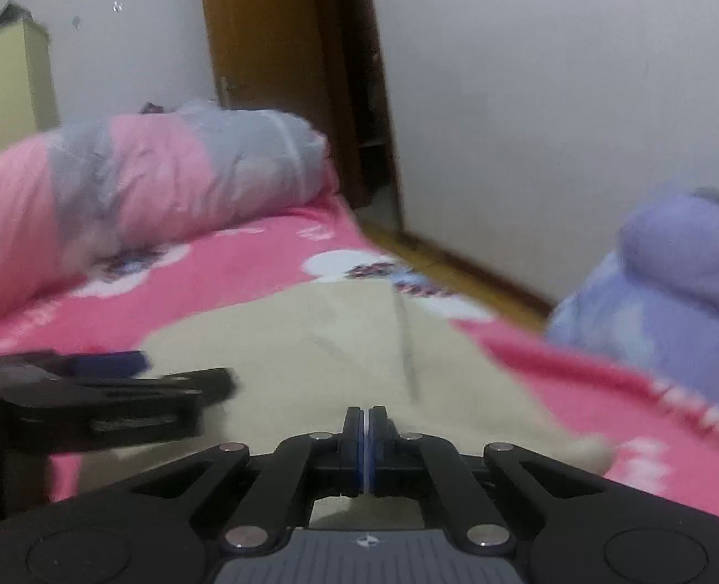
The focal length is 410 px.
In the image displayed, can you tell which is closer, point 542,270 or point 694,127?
point 694,127

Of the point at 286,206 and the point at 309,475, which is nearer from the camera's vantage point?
the point at 309,475

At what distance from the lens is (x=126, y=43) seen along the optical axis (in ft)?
6.047

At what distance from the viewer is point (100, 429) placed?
12.0 cm

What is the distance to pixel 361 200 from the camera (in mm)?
2483

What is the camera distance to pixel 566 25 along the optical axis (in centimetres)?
75.7

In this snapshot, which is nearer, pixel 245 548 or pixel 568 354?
pixel 245 548

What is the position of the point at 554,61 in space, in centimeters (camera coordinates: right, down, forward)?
(47.8, -58.6, 83.7)

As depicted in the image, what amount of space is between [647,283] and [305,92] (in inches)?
89.05

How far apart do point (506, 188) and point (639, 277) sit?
851 millimetres

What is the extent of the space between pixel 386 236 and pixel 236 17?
1.474 meters

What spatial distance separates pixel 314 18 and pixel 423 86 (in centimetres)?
127.8

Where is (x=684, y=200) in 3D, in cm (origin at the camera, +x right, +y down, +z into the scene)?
(36.4, -11.1, 35.2)

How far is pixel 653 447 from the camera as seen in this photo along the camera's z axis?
0.543 feet

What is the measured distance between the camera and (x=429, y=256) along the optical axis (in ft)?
5.711

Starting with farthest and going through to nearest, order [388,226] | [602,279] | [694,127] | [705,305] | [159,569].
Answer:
[388,226] > [694,127] > [602,279] > [705,305] > [159,569]

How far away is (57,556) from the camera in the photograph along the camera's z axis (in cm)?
3.8

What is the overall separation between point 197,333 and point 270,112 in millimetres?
670

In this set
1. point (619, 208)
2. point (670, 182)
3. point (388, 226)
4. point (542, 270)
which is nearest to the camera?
point (670, 182)

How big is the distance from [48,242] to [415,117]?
4.489 feet

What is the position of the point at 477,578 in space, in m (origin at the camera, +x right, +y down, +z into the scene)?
(0.016, 0.039, 0.045)

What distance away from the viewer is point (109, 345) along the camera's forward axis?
0.373 meters

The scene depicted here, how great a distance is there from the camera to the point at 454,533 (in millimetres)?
55
